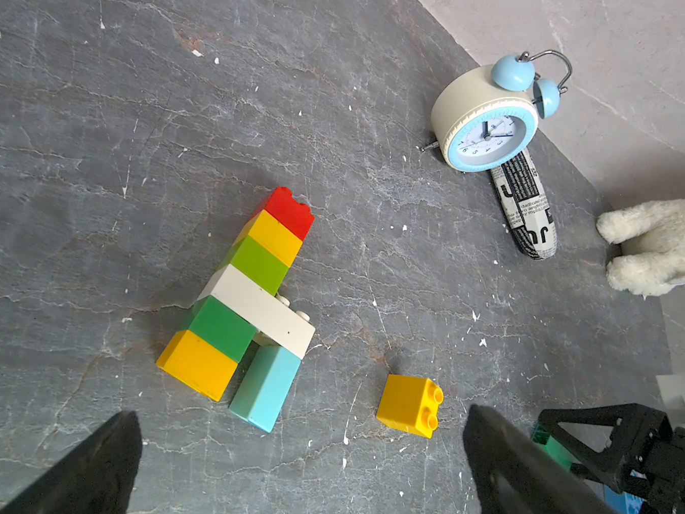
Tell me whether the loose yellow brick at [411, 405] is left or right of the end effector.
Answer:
right
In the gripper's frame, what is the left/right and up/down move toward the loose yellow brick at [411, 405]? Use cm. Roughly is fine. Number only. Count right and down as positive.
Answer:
(7, 11)
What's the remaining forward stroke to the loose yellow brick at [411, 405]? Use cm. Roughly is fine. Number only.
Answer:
9
